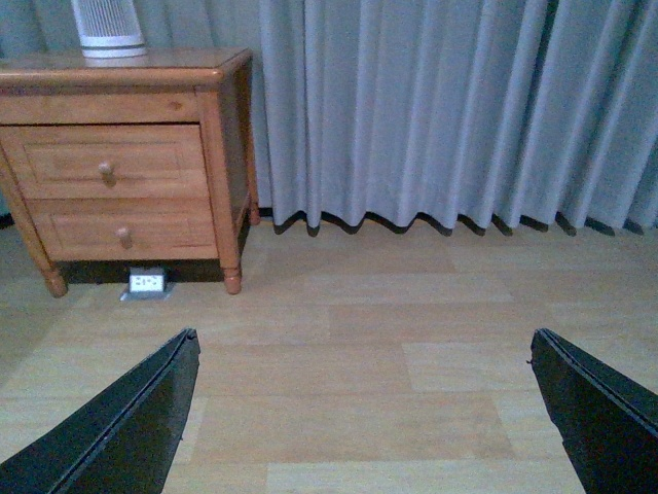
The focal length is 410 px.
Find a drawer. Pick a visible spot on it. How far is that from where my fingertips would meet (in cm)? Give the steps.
Where the fingertips would meet: pixel (361, 344), depth ≈ 10.0 cm
Drawer: pixel (93, 162), depth ≈ 79.3 cm
Forward = object depth − fingertip depth = 79.3 − 10.0 = 69.3 cm
Right of the fingertips ≈ -46.9 cm
Down from the fingertips ≈ -19.8 cm
Straight-line distance = √(forward² + right² + down²) = √(69.3² + (-46.9)² + (-19.8)²) = 86.0 cm
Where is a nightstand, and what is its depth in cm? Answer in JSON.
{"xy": [126, 153], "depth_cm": 78.7}
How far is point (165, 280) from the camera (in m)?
0.99
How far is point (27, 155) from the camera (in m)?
0.78
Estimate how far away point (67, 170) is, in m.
0.80
